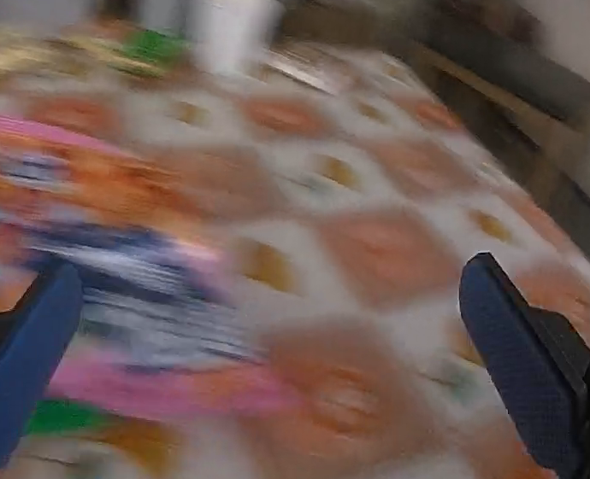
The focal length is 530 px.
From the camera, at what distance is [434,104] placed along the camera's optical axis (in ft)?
1.95

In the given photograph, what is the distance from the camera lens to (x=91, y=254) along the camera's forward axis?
23.3 centimetres

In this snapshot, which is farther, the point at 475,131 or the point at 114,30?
the point at 475,131

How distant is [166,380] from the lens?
20.5 centimetres

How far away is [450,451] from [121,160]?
25.8 cm

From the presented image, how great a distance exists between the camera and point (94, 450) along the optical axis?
211 mm

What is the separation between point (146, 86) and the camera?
48.0 cm

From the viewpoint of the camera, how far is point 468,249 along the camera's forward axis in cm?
38.7

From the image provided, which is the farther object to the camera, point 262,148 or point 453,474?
point 262,148

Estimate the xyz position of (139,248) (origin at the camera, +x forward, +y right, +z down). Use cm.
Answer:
(25.6, -7.7, 0.6)

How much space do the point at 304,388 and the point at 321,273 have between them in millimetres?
90

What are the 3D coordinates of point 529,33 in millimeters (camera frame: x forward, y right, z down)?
(1370, 714, -581)

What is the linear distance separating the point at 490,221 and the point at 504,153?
130.6 cm

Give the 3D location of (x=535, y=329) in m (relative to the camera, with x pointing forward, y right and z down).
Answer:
(0.089, 0.044, 0.018)

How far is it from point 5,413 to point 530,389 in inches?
3.55

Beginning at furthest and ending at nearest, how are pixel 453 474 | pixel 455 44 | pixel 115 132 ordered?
1. pixel 455 44
2. pixel 115 132
3. pixel 453 474

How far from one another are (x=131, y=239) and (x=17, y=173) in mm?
84

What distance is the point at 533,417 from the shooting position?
83 mm

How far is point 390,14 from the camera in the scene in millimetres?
1802

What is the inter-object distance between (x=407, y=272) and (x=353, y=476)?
16.0 centimetres

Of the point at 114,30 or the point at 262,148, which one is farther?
the point at 114,30

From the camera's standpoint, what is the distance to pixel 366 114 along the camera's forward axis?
53.6cm

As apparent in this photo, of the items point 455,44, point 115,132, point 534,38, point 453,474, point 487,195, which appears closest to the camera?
point 453,474
